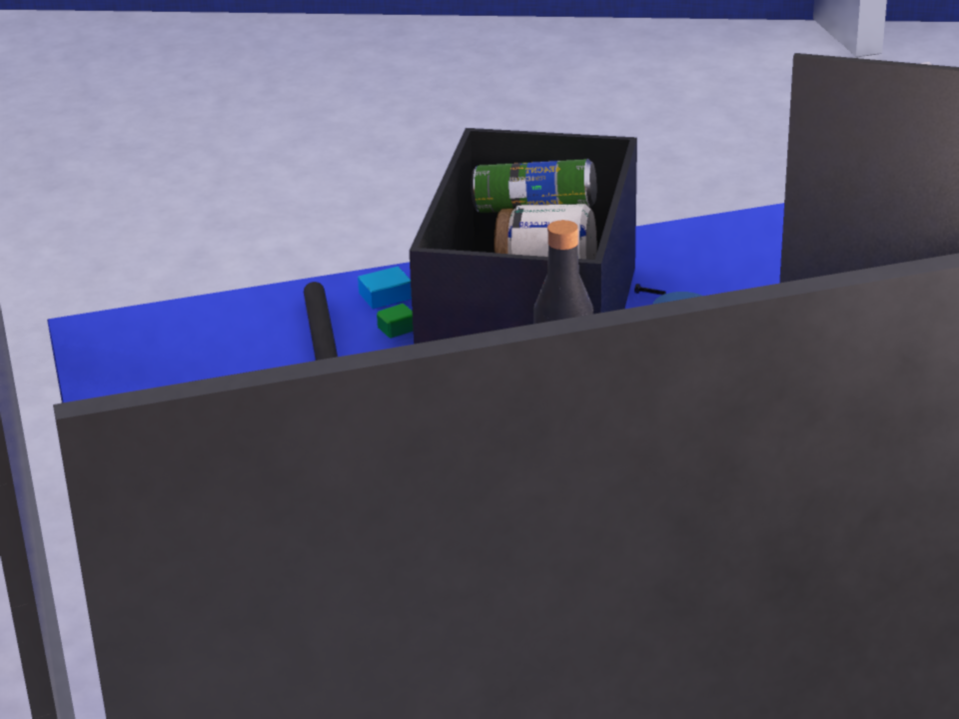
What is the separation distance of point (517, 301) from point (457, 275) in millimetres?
69

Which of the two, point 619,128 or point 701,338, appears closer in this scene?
point 701,338

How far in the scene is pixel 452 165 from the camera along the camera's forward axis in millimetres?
2195

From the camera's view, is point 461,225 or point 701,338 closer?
point 701,338

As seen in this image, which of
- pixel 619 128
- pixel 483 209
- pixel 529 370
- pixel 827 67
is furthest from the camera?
pixel 619 128

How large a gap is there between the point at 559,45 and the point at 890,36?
2.672 feet

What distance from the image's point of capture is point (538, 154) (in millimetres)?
2270

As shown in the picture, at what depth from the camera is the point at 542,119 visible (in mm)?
4494

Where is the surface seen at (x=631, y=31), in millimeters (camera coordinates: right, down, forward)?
(381, -821, 4920)

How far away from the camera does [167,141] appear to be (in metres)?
4.450

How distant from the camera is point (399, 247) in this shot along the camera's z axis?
157.19 inches

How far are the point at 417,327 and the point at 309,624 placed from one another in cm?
62.3

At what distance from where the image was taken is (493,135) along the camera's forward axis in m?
2.268

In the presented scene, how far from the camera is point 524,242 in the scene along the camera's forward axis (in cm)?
213.1

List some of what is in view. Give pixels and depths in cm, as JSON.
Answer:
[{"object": "can", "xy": [533, 185], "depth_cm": 217.0}]

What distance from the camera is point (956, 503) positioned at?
162.2 centimetres

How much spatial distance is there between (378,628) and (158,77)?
11.246ft

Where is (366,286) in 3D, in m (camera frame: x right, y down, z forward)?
(-0.131, -0.085, 2.265)
